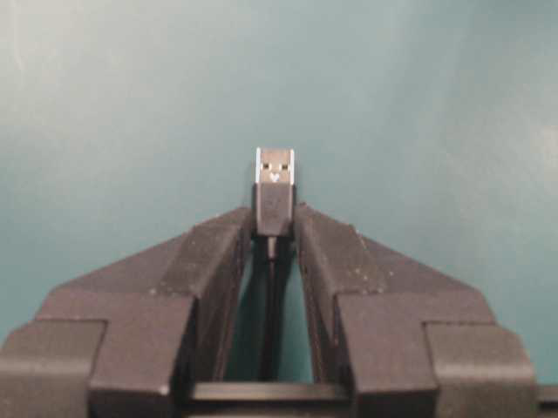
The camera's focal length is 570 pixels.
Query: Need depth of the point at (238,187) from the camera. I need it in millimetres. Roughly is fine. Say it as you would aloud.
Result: One hundred sixty-four millimetres
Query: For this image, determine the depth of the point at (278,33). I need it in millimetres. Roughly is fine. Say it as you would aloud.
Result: One hundred eighty millimetres
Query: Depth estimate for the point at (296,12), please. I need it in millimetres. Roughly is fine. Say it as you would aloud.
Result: One hundred eighty-two millimetres
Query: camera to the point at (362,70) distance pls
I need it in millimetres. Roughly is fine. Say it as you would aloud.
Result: One hundred seventy-eight millimetres
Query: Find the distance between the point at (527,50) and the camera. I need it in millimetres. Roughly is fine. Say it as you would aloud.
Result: One hundred eighty-two millimetres
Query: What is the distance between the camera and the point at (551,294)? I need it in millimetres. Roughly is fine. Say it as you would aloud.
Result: One hundred fifty-four millimetres
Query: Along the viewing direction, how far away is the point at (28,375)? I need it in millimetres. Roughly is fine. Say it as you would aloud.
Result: Sixty-eight millimetres
